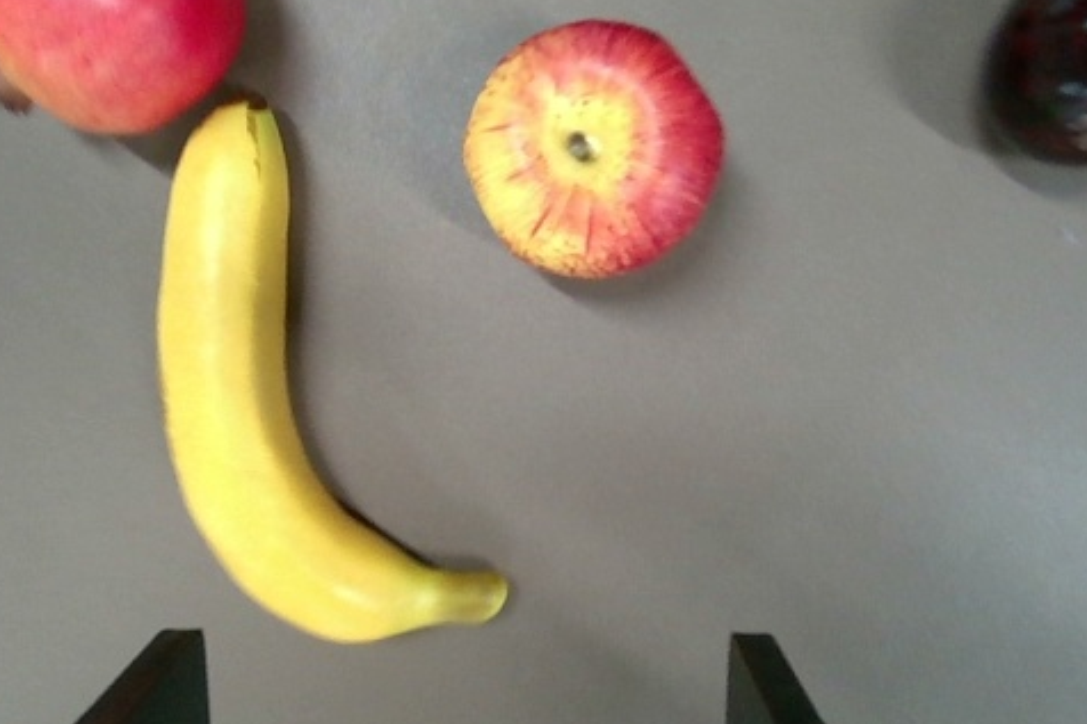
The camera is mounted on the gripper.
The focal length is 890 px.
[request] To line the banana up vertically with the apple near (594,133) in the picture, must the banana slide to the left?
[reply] no
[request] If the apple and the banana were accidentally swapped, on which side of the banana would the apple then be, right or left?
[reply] left
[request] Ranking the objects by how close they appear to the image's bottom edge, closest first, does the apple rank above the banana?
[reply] no
